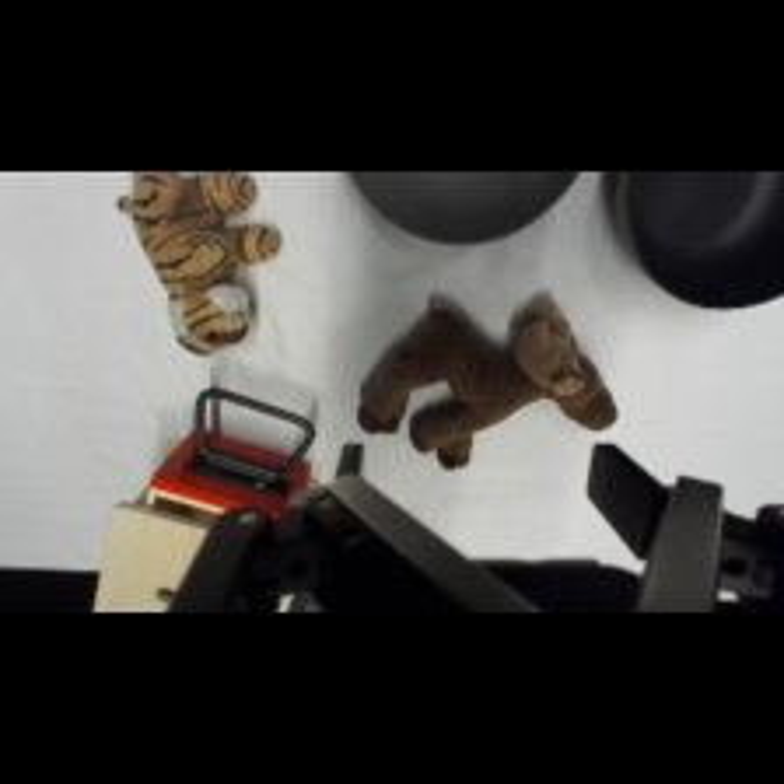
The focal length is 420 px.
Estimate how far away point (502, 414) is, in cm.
36.6
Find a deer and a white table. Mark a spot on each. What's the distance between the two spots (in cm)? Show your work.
Deer: pixel (481, 383), depth ~ 35.2 cm
White table: pixel (71, 351), depth ~ 38.3 cm
Difference in the image plane ~ 36.5 cm
Depth difference = 38.3 - 35.2 = 3.1 cm
Total distance = sqrt(difference in the image plane**2 + depth difference**2) = sqrt(36.5**2 + 3.1**2) = 36.6 cm
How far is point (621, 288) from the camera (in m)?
0.37
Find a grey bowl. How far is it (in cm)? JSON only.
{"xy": [460, 201], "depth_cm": 33.0}
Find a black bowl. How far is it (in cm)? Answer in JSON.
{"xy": [701, 236], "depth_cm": 35.1}
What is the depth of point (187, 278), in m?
0.30
